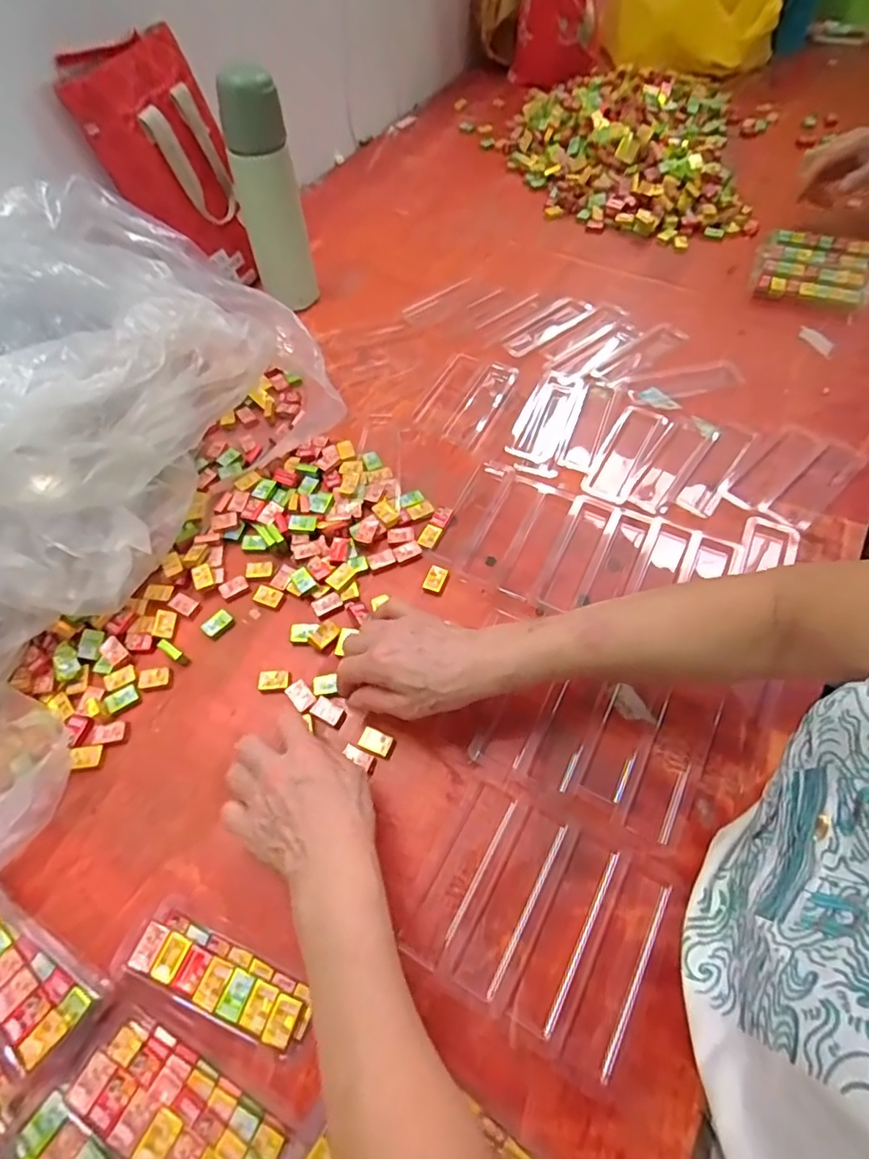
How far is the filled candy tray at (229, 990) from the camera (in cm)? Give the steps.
Edges: (138, 936), (308, 1026)
Actual span ≈ 12.8 cm
Apparent span = √((308 − 138)² + (1026 − 936)²) = 192 px
Focal length ≈ 550 px
Depth = focal length × actual span / apparent span = 550 × 12.8 / 192 = 36.7 cm
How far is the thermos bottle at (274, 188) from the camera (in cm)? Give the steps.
Edges: (239, 63), (292, 310)
Actual span ≈ 30.2 cm
Apparent span = √((292 − 239)² + (310 − 63)²) = 253 px
Depth = focal length × actual span / apparent span = 550 × 30.2 / 253 = 65.7 cm
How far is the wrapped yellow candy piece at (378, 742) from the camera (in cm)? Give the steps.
Edges: (360, 735), (392, 751)
Actual span ≈ 2.9 cm
Apparent span = √((392 − 360)² + (751 − 735)²) = 36 px
Depth = focal length × actual span / apparent span = 550 × 2.9 / 36 = 44.3 cm
